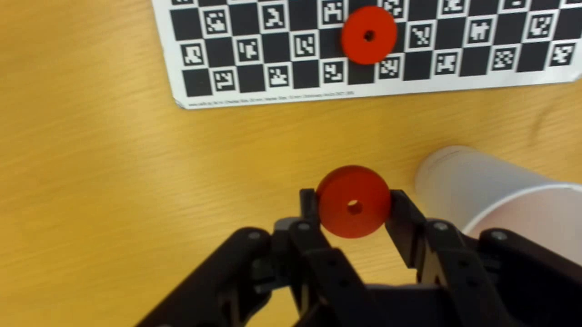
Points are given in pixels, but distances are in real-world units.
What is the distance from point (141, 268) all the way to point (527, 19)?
374 mm

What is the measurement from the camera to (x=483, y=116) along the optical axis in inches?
10.18

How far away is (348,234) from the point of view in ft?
0.528

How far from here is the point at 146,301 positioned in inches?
13.19

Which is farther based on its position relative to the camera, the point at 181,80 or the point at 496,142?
the point at 496,142

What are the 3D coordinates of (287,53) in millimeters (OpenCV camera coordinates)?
(-4, -79, 236)

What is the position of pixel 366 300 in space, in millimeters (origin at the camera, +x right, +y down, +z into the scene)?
(18, 32, 80)

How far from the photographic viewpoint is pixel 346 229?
160 millimetres

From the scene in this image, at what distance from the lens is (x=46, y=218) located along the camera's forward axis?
30.1 cm

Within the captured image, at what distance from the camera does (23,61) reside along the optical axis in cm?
25.1

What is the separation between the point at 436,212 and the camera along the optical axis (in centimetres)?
22.0

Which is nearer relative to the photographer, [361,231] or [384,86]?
[361,231]

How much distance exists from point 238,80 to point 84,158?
150 millimetres

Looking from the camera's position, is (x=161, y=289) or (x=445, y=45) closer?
(x=445, y=45)

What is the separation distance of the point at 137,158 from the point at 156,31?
103mm

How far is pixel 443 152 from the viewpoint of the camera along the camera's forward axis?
0.858 ft

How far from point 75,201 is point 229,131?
15.5 centimetres

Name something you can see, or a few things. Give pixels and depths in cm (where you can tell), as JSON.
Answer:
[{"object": "orange ring", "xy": [353, 184]}, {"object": "checkerboard", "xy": [272, 98], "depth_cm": 25.0}, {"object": "white cup", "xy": [459, 181], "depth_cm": 21.0}]
